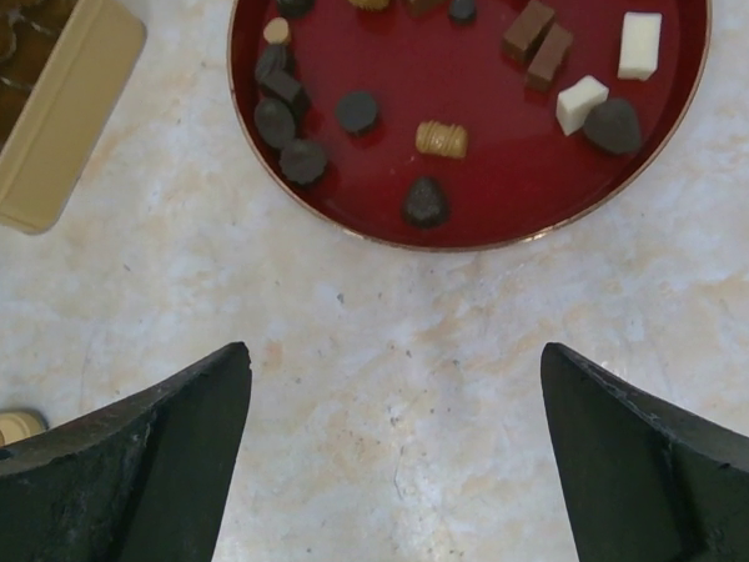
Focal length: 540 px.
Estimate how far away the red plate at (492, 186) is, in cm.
33.0
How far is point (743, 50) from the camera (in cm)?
33.3
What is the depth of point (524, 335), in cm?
32.5
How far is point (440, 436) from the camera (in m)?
0.32
